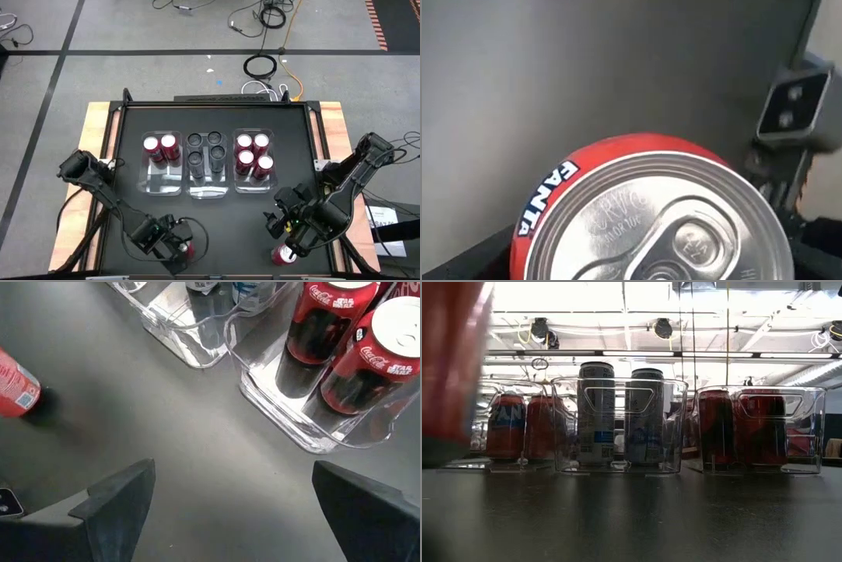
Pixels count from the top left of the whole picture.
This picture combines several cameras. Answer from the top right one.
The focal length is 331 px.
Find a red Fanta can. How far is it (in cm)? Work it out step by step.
Position in the image: (650, 261)
Edge pixels: (512, 248), (789, 248)
Apparent size = 789 - 512 = 277 px
Real size ≈ 5.8 cm
Depth = focal length · real size / apparent size = 331 · 5.8 / 277 = 6.9 cm
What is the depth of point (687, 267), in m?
0.070
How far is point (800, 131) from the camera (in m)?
0.193
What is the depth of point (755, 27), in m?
0.233
